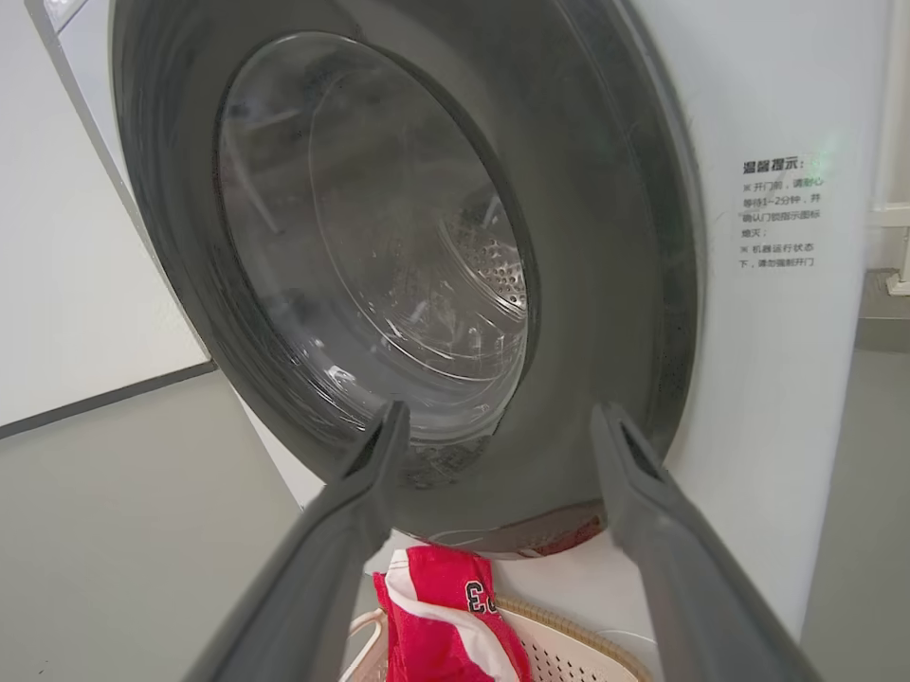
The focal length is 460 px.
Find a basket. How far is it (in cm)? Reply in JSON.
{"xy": [573, 655], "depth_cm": 44.1}
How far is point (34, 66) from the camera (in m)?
1.257
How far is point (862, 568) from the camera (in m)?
0.557
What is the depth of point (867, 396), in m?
0.821
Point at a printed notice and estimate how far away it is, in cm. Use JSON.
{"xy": [783, 186], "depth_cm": 19.5}
